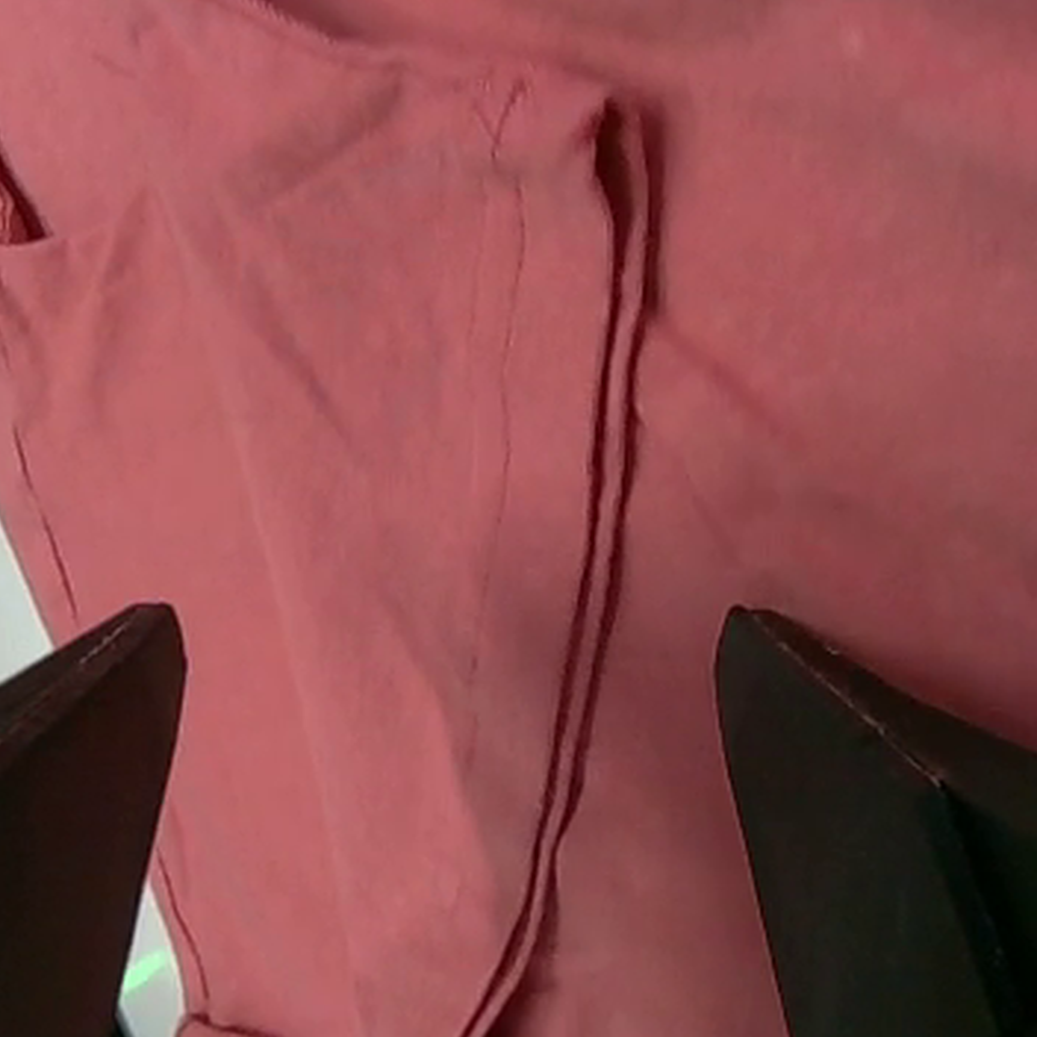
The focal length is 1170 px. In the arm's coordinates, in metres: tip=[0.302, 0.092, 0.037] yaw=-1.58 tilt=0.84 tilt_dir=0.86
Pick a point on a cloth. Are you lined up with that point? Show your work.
Cloth: at (490, 225)
Where the gripper would land if lowered straight down: (550, 572)
Offset right in the image ~ -0.010 m
Offset up in the image ~ 0.048 m
Image right, in the arm's axes = (cos(yaw), sin(yaw)) = (cos(-1.58), sin(-1.58)) = (-0.009, -1.000)
Image up, in the arm's axes = (-sin(yaw), cos(yaw)) = (1.000, -0.009)
Move = offset right * image right + offset up * image up = -0.010 * (-0.009, -1.000) + 0.048 * (1.000, -0.009) = (0.048, 0.010) m
New position = tip + move = (0.302, 0.092) + (0.048, 0.010) = (0.350, 0.102) m
Length of the move = sqrt(0.048**2 + 0.010**2) = 0.049 m
Lined up (within 0.02 m)? 0.049 >= 0.02, so no
